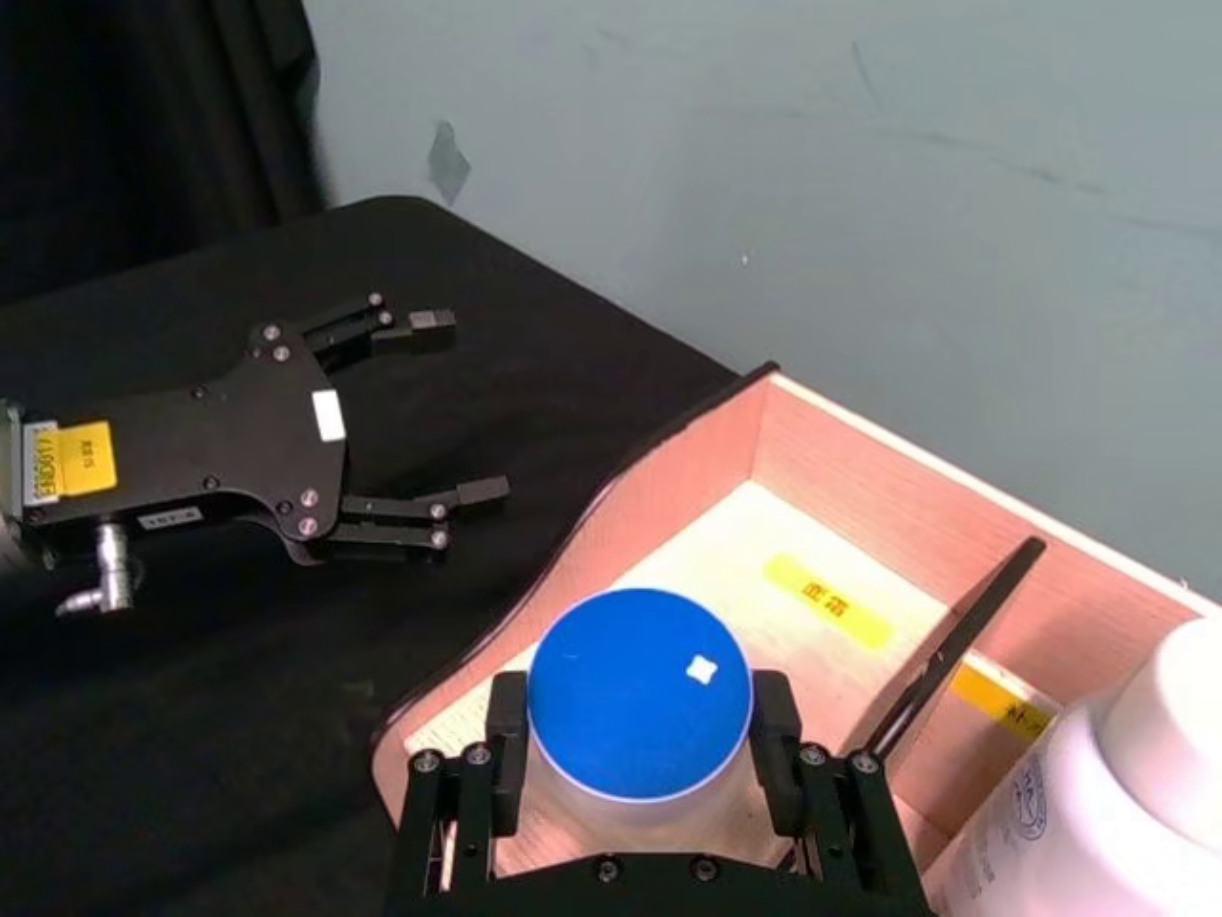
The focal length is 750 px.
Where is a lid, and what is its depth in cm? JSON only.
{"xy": [634, 694], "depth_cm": 15.5}
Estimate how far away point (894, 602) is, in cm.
27.2
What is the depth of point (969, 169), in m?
0.355
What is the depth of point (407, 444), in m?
0.465
